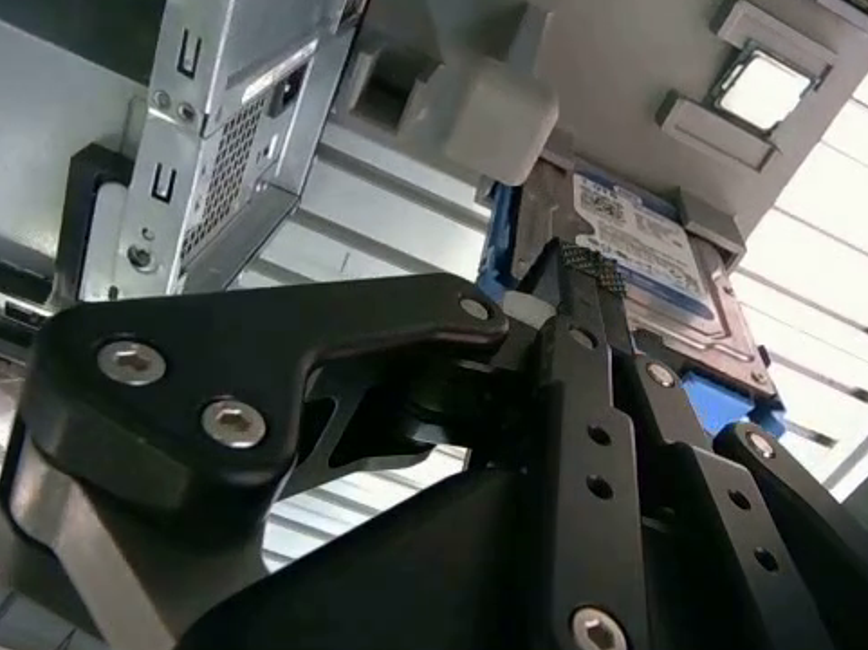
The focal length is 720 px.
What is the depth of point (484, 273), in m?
0.23
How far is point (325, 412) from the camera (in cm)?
9.8
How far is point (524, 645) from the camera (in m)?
0.06
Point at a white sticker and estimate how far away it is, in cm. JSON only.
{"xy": [648, 244], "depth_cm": 29.9}
